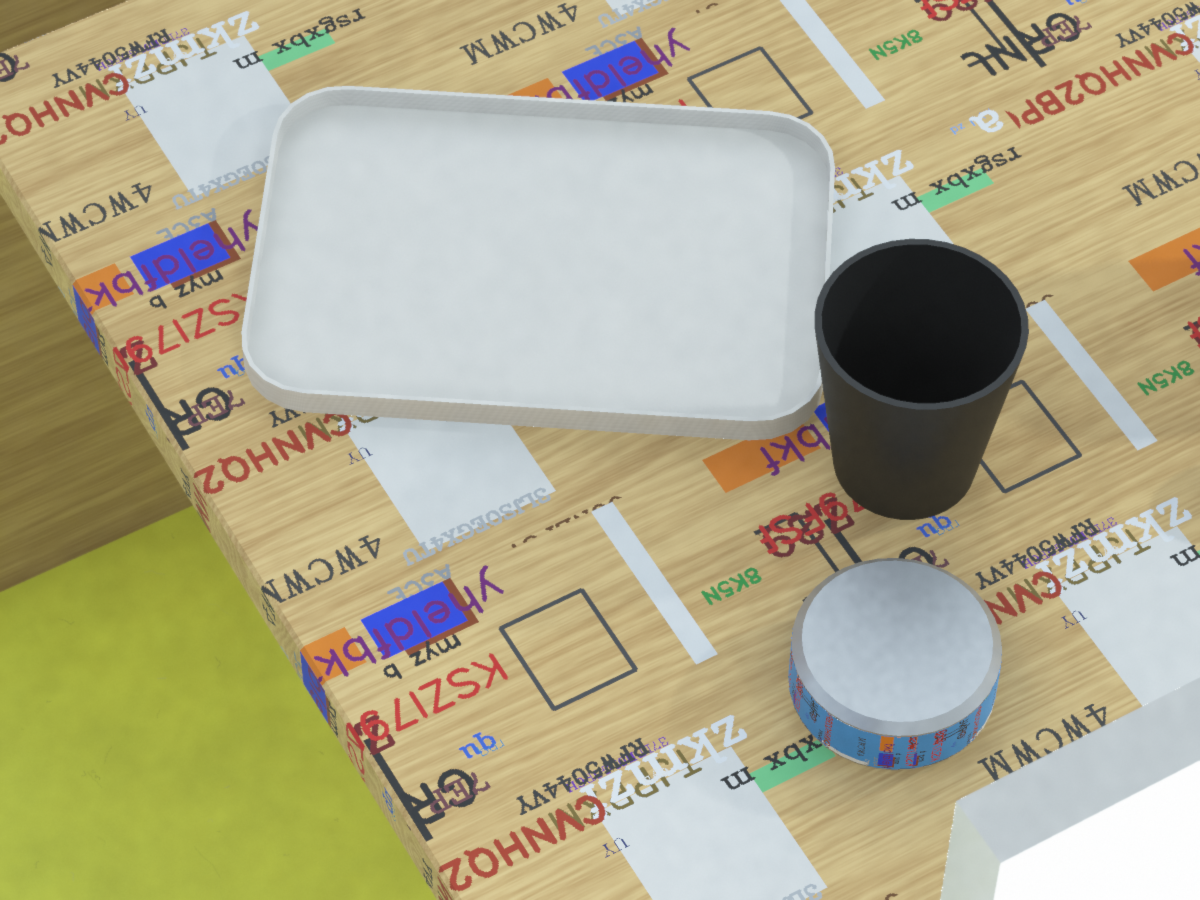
Q: Calculate the distance from the tray near (541, 263) to the cup near (915, 353). Spell it out.
A: Eighteen centimetres.
Q: How far is it from point (870, 760) over to the can near (894, 663)? Spell it out.
A: Four centimetres.
Q: I'd like to know the distance between point (998, 15) and point (871, 703). Spell it out.
A: Forty-one centimetres.
Q: Based on this photo, what's the distance between point (976, 229) and point (515, 101)? Spell it out.
A: Twenty-two centimetres.
Q: How far is the can near (894, 663) from where the picture was taken? Spell it out.
A: One hundred fifty-six centimetres.
Q: camera to the cup near (915, 353) distance pls
Spell it out.
A: One hundred sixty-five centimetres.
Q: Based on this photo, what's the distance between point (103, 347) and point (830, 402)? Spell it out.
A: Thirty-three centimetres.
Q: Looking at this photo, what's the depth of the tray near (541, 263)? Spell it out.
A: One hundred seventy-two centimetres.
